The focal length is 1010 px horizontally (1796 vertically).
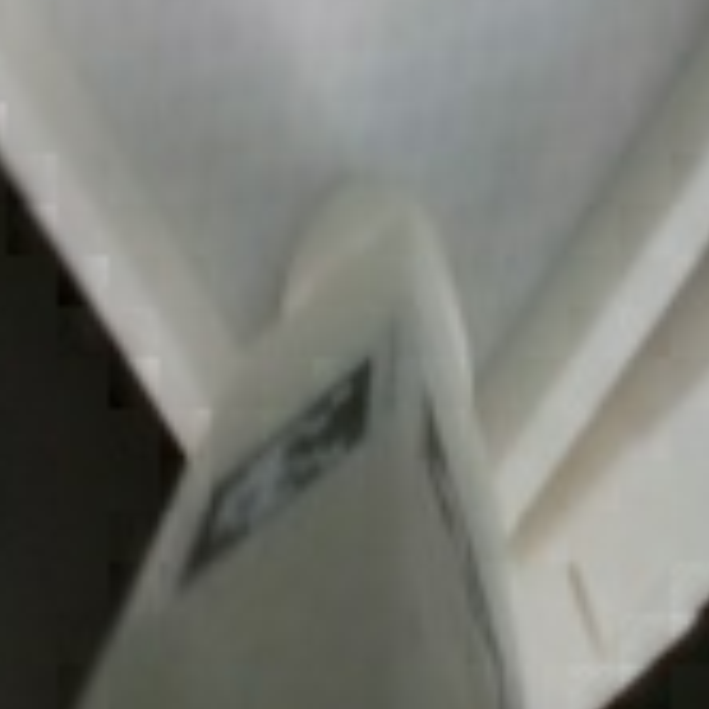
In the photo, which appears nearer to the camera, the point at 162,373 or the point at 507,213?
the point at 162,373

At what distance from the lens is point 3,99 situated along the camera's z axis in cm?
15.4

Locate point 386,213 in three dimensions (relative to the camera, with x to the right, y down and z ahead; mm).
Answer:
(6, -14, 177)

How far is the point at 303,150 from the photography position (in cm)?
18.4

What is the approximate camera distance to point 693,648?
0.203 meters

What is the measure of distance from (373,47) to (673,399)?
6.2cm

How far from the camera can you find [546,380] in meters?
0.168

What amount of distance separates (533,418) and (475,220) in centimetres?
3.0

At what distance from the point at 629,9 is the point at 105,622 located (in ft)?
0.394

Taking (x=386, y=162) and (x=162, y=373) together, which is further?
(x=386, y=162)

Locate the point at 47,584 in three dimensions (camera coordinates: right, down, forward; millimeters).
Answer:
(-60, 25, 200)

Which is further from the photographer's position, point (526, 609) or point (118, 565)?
point (118, 565)

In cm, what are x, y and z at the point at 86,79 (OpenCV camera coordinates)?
(-4.8, -2.8, 18.1)

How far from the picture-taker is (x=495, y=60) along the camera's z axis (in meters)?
0.181

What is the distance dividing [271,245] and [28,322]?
0.153 feet

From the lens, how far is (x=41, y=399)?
193mm

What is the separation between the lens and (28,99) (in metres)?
0.157

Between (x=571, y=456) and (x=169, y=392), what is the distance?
0.224ft

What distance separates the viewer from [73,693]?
0.204 metres

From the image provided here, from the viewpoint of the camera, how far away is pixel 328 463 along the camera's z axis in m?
0.096

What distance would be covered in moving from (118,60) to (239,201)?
0.025m
